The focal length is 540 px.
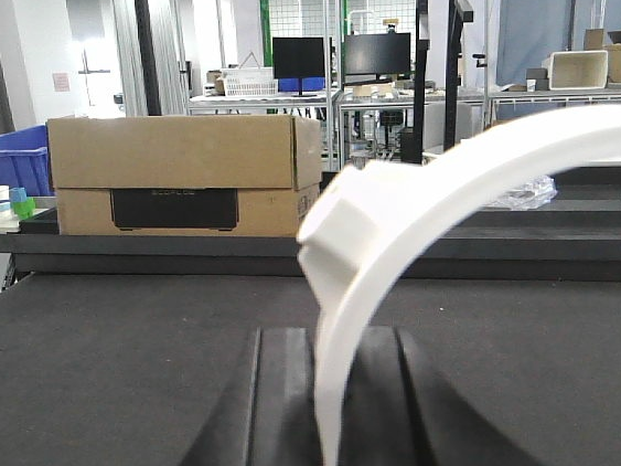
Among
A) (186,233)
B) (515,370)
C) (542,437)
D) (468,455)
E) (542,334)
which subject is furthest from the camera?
(186,233)

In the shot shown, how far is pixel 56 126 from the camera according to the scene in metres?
1.002

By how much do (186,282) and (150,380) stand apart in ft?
1.003

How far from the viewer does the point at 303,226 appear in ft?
0.303

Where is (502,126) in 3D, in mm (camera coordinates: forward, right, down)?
(90, 31, -17)

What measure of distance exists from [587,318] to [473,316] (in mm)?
158

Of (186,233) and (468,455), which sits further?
(186,233)

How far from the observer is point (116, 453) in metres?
0.587

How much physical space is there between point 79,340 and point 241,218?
0.327m

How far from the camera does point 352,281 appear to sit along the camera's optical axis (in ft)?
0.272

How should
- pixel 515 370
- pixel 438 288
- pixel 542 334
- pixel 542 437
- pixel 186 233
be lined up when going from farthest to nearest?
pixel 186 233
pixel 438 288
pixel 542 334
pixel 515 370
pixel 542 437

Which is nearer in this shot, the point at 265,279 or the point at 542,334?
the point at 542,334

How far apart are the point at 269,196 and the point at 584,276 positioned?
54.3cm

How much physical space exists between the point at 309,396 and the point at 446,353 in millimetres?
679

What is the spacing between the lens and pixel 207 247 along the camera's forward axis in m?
0.993

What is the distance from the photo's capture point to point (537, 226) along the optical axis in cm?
111.4

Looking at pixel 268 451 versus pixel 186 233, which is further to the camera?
pixel 186 233

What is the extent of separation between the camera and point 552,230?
109.7cm

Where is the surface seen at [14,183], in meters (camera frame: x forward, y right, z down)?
(1.665, -0.867, -0.145)

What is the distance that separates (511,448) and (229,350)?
0.714m

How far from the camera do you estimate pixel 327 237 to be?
3.36 inches

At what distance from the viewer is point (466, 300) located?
863 millimetres

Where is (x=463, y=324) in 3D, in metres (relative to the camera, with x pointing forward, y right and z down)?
(0.796, 0.221, 0.131)
